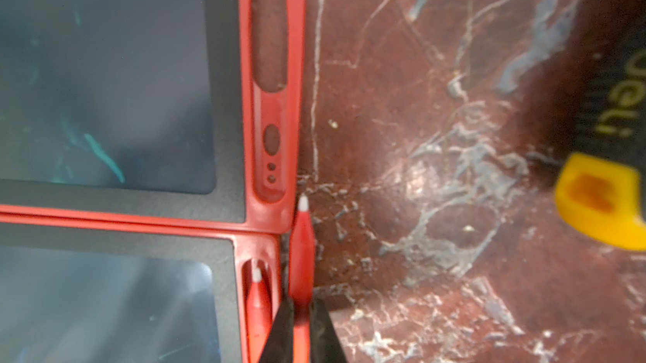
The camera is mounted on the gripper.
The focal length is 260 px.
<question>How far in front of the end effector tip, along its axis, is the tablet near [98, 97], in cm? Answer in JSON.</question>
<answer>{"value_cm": 1.3}</answer>
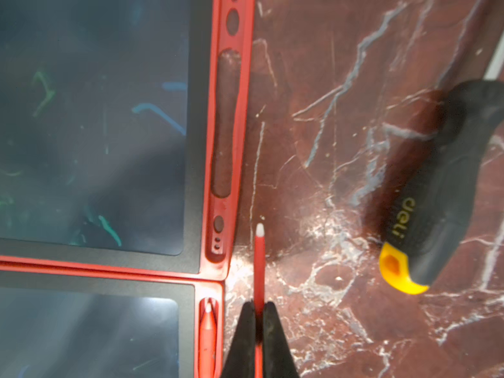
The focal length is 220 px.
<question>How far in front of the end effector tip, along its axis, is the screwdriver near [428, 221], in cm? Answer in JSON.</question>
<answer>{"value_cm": 1.2}</answer>
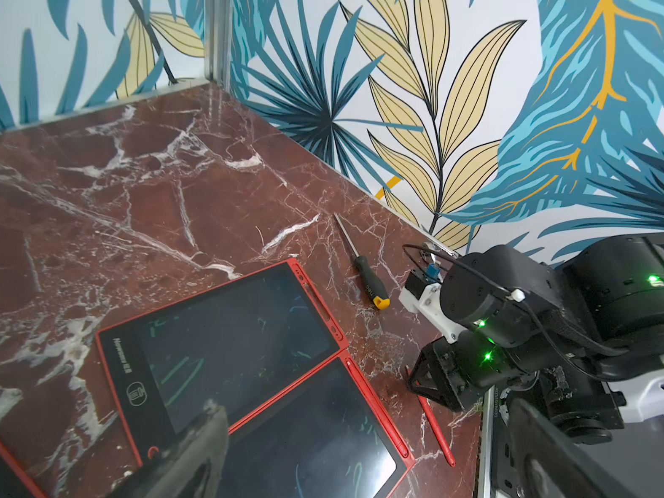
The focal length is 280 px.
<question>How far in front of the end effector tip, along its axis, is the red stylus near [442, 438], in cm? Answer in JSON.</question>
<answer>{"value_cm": 15.6}</answer>
